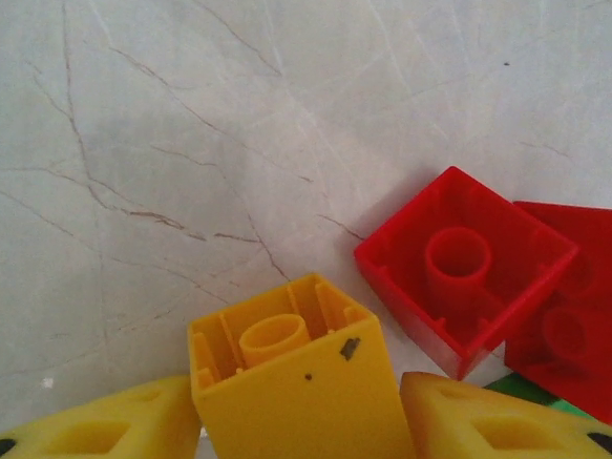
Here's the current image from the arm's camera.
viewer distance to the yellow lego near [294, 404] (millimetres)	64
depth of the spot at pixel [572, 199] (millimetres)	117
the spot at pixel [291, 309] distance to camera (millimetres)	87
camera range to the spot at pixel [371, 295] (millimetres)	102
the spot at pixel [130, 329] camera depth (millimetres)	86
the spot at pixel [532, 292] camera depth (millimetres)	78
